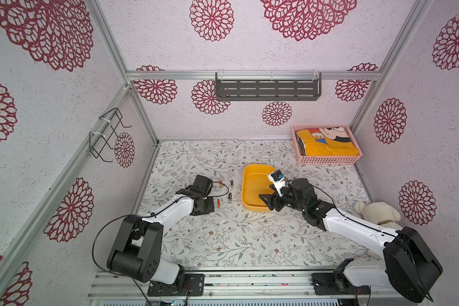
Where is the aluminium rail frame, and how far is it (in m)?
(189, 287), 0.748 m
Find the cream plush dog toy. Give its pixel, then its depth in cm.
(384, 214), 85.1 cm
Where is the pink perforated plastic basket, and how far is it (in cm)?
(315, 144), 108.7 cm
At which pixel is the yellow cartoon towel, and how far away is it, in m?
(327, 141), 1.135 m
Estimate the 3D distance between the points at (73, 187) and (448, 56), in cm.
131.8
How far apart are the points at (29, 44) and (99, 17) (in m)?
0.323
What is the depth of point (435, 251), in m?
0.715
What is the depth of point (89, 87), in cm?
74.7
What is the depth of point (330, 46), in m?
0.874
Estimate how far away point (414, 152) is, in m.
0.818
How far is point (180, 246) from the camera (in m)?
0.850
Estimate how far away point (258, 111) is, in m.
1.138
